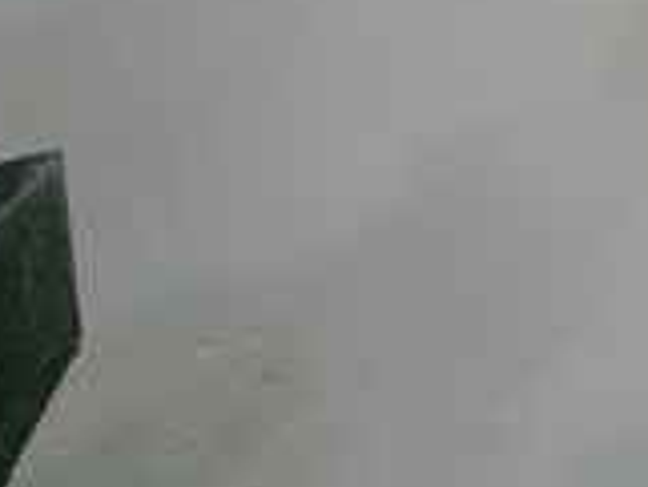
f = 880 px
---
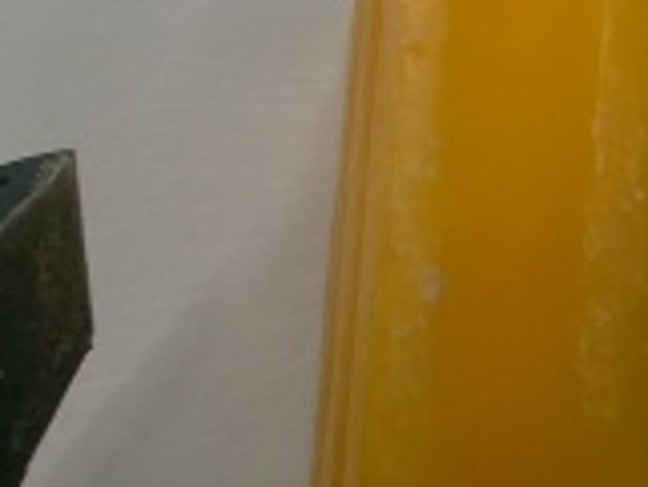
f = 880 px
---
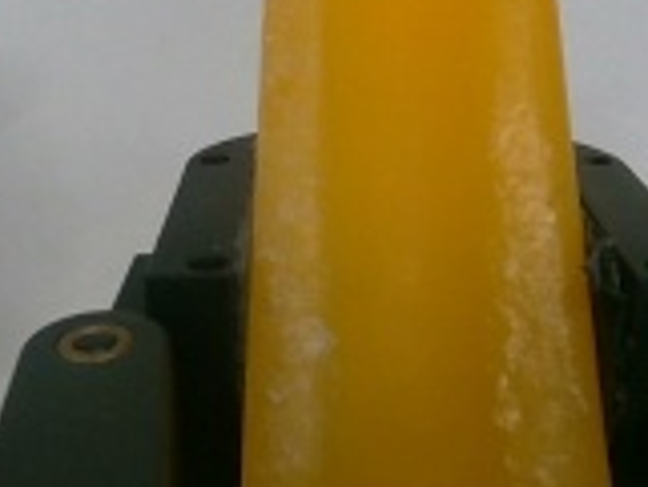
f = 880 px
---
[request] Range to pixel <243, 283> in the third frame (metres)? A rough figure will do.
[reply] Approx. 0.09 m.
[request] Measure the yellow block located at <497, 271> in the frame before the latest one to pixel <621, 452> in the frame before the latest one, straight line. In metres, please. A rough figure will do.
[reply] Approx. 0.02 m.
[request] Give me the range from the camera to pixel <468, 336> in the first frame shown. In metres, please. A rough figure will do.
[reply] Approx. 0.16 m.
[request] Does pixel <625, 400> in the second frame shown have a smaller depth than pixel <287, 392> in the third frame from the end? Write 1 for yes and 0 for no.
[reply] 1
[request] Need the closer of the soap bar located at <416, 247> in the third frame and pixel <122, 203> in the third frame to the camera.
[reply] The soap bar located at <416, 247> in the third frame.
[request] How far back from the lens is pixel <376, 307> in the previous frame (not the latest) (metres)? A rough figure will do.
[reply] Approx. 0.08 m.
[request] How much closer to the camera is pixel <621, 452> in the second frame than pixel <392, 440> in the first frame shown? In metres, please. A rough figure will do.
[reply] 0.07 m.
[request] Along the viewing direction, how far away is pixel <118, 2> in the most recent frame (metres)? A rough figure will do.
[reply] Approx. 0.22 m.
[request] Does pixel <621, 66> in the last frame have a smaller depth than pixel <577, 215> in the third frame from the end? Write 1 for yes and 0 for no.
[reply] 0
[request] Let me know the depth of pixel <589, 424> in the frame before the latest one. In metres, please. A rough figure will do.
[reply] Approx. 0.08 m.
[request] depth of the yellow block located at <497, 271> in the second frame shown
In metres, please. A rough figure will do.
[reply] Approx. 0.08 m.
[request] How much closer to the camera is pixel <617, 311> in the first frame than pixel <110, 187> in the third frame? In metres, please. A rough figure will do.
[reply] 0.04 m.
